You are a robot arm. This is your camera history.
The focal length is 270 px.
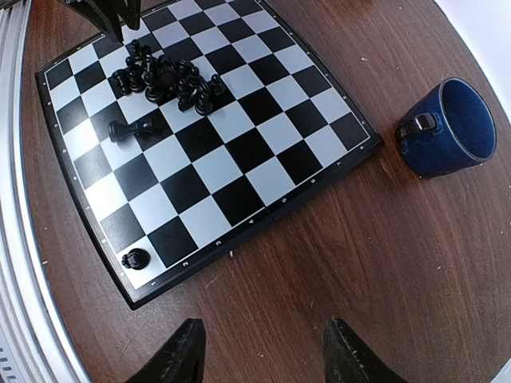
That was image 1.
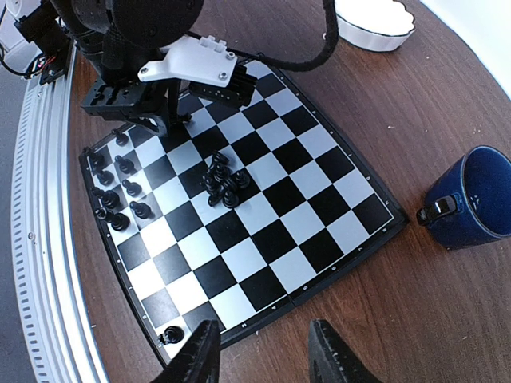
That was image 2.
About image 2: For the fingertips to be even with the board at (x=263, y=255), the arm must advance 14 cm.
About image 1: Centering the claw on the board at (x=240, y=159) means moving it 2 cm to the left and 2 cm up.
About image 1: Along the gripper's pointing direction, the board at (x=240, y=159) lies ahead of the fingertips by 16 cm.
